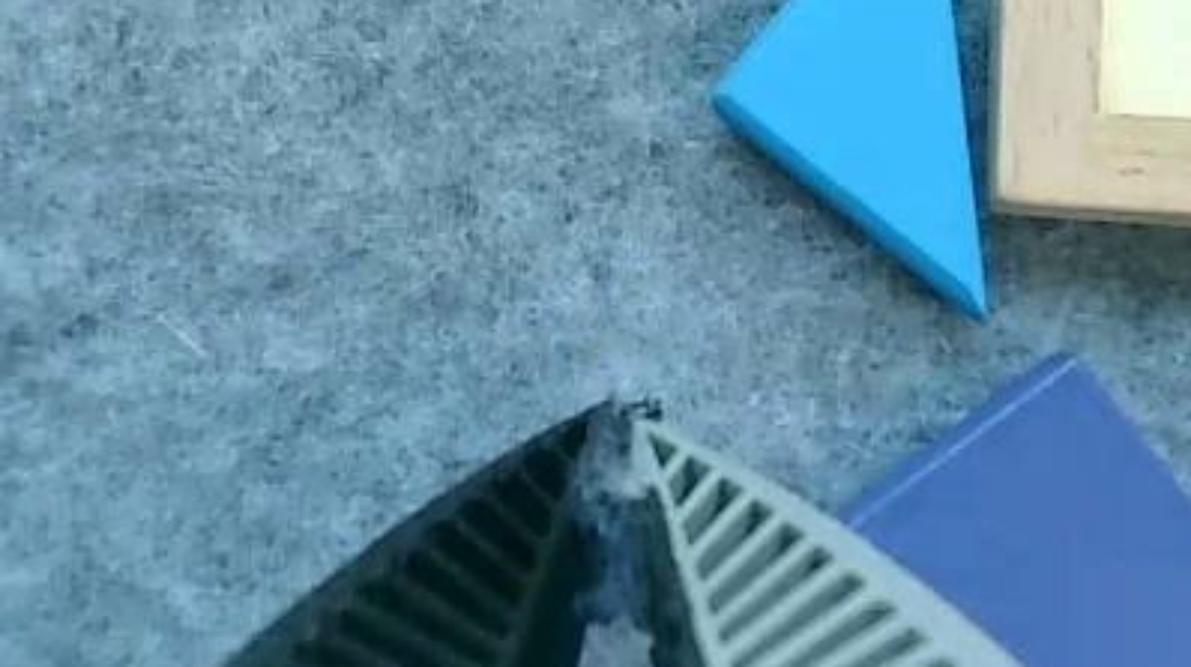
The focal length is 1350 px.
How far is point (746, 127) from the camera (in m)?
0.129
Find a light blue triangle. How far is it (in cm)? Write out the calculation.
Pixel: (878, 85)
Edges: (716, 104), (963, 78)
Apparent size = sqrt((963 - 716)^2 + (104 - 78)^2) = 248 px
True size ≈ 2.3 cm
Depth = focal length * true size / apparent size = 1350 * 2.3 / 248 = 12.5 cm
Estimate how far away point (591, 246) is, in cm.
13.7
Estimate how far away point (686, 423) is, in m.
0.134
